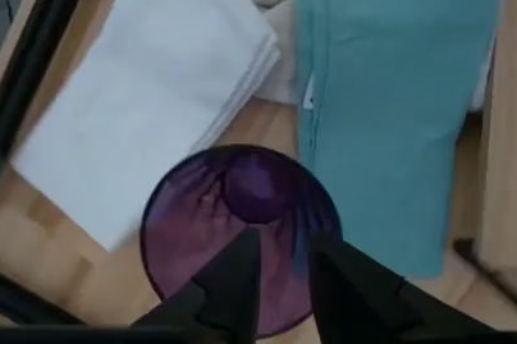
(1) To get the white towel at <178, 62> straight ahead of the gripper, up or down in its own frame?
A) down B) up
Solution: B
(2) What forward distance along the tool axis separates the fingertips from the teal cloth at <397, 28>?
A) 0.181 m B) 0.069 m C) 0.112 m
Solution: A
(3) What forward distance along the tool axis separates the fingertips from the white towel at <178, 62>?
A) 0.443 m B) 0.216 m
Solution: B
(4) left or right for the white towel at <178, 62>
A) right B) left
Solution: B
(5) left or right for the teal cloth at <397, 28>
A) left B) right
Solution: B
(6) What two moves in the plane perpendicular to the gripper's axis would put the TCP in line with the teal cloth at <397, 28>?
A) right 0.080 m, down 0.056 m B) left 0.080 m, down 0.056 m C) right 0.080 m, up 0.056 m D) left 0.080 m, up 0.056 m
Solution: C
